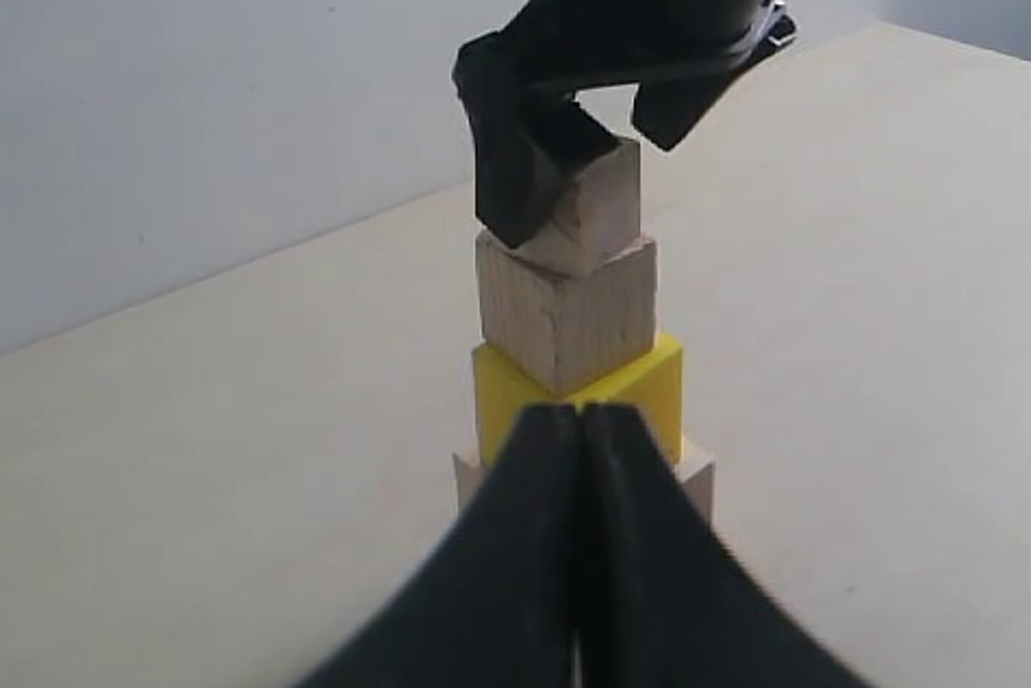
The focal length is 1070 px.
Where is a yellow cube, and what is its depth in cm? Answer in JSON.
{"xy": [647, 383], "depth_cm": 40.6}
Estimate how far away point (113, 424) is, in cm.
60.4
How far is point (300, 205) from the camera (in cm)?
76.7
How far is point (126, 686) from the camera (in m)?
0.454
